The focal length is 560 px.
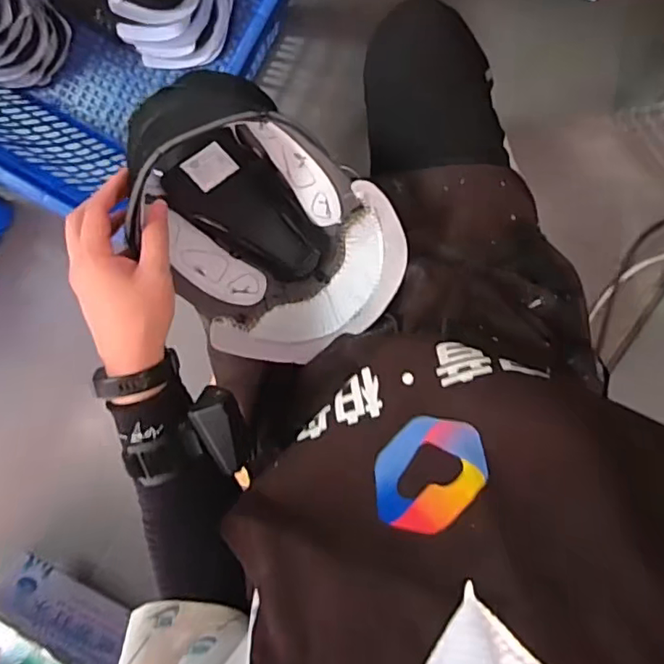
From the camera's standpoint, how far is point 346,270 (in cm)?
55.4

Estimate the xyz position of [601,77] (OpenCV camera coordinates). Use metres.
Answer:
(0.539, -0.512, 1.050)

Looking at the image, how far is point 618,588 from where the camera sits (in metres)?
0.256

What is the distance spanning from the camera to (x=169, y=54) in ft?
3.235

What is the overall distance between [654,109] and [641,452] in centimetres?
85.5

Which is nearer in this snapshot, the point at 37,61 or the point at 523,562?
the point at 523,562

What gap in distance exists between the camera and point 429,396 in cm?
38.9

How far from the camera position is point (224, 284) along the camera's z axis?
0.526m

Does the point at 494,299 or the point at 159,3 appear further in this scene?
the point at 159,3

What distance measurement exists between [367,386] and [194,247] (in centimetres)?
22.3

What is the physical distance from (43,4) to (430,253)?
3.048 feet

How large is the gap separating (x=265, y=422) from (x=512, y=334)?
25.8 cm

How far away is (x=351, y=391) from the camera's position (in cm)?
41.9

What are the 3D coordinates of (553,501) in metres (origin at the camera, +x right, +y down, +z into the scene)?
(0.113, 0.084, 0.301)

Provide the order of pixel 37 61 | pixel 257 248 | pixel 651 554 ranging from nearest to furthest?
pixel 651 554
pixel 257 248
pixel 37 61

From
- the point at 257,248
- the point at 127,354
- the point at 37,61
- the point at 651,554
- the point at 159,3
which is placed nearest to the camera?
the point at 651,554

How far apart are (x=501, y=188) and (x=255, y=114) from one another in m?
0.276

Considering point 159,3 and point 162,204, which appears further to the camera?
point 159,3

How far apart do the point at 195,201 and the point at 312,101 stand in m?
0.634

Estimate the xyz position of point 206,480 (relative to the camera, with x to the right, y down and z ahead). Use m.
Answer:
(-0.101, 0.115, 0.471)

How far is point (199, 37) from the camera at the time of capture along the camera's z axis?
96.8cm

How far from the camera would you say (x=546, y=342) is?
555 mm

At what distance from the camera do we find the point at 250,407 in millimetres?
580
